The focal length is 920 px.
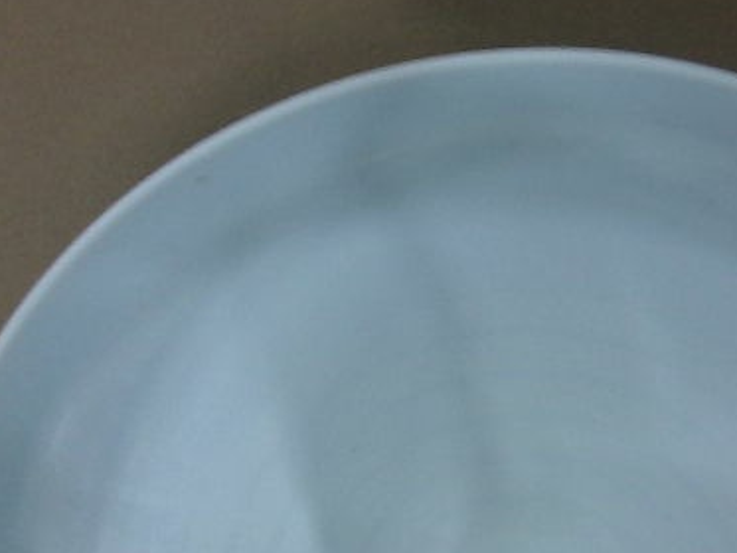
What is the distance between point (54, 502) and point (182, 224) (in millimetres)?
52

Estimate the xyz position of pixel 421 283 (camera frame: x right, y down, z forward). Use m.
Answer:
(0.009, 0.001, 0.146)

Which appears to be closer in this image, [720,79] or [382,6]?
[720,79]

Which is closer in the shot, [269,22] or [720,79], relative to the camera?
[720,79]

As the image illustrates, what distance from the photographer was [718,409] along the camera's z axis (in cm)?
14.5

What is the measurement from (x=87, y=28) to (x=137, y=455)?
6.8 cm

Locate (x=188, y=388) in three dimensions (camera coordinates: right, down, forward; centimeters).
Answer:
(-2.9, 1.8, 15.0)

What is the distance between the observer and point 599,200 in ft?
0.459

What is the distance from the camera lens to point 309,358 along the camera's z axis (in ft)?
0.489

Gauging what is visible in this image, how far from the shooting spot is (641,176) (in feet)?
0.448

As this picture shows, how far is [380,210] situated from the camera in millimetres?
142

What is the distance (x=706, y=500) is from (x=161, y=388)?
0.091 metres

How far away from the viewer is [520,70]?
123mm

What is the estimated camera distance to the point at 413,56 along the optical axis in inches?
5.67

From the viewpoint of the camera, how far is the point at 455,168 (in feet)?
0.456

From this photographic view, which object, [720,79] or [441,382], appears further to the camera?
[441,382]

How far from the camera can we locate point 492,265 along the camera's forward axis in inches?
5.70

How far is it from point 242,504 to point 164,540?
0.046ft

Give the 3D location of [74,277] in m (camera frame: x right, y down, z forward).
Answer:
(-0.041, 0.000, 0.132)

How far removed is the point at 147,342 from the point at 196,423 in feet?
0.052
